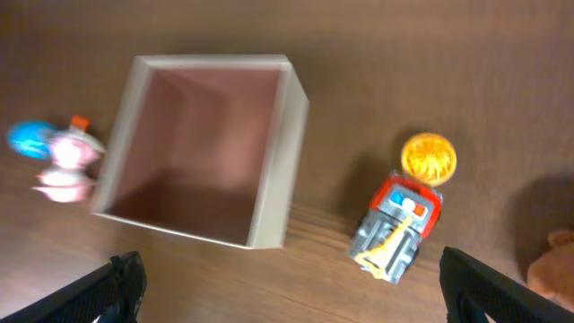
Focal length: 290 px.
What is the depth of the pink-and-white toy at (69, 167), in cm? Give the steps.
Real size ≈ 12.6 cm
Edges: (58, 201), (86, 120)
Apparent size = √((86 − 58)² + (201 − 120)²) = 86 px
Distance = focal length × real size ÷ apparent size = 290 × 12.6 ÷ 86 = 42.5 cm
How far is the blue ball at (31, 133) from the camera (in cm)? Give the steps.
Real size ≈ 5.6 cm
Edges: (25, 155), (35, 121)
Apparent size = √((35 − 25)² + (155 − 121)²) = 35 px
Distance = focal length × real size ÷ apparent size = 290 × 5.6 ÷ 35 = 46.4 cm
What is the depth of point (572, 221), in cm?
27.7
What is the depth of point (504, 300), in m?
0.067
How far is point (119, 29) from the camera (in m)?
0.540
